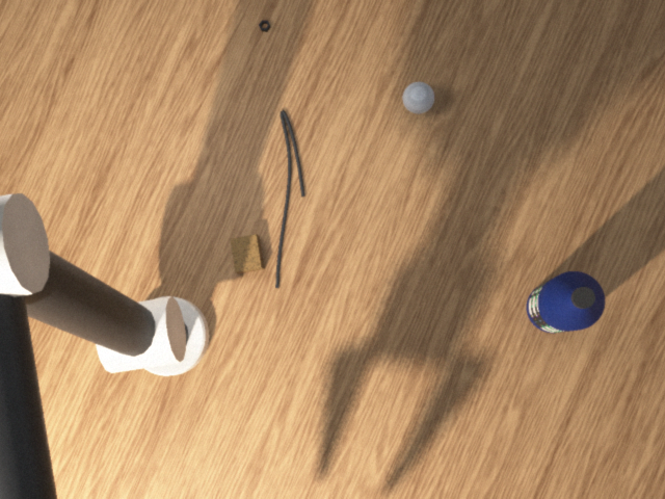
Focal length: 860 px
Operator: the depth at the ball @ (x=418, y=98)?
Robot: 152 centimetres
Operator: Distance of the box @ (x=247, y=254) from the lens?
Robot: 155 centimetres
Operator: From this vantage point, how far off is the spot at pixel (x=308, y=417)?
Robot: 154 centimetres
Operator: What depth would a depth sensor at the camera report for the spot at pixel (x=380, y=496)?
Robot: 151 centimetres
